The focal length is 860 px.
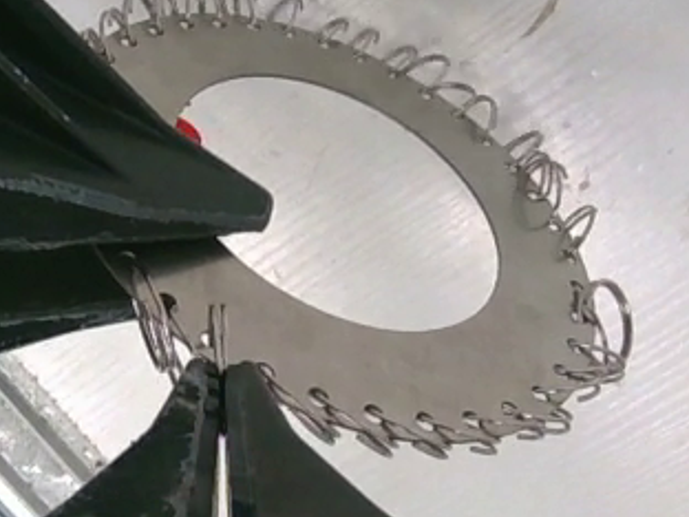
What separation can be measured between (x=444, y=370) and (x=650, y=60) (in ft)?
0.479

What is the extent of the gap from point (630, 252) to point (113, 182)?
203mm

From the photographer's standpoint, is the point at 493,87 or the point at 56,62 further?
the point at 493,87

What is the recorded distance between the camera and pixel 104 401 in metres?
0.338

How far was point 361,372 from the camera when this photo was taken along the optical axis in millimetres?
176

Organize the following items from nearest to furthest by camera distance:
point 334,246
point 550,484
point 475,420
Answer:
point 475,420 < point 334,246 < point 550,484

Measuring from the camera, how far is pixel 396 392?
17.8cm

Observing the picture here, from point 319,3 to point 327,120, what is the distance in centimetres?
3.9

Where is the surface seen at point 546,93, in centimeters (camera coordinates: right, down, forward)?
(6.4, -5.3, 28.9)

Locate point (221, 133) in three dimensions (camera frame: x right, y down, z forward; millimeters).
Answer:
(-43, -44, 300)

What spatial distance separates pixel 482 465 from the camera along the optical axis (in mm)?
335

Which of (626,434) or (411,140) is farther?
(626,434)

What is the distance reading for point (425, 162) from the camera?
299 mm

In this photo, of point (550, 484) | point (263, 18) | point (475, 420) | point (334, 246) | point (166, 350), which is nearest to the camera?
point (166, 350)

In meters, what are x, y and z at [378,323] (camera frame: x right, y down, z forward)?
(0.012, 0.024, 0.319)

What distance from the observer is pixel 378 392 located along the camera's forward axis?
175 millimetres

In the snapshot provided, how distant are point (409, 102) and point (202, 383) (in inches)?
6.88

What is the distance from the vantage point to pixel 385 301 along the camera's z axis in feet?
1.038

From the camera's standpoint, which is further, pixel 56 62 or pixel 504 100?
pixel 504 100

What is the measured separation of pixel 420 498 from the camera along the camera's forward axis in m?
0.341

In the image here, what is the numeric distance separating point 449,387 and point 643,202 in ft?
0.465

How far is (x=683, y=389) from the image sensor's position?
319 mm

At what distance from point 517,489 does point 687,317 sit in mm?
89
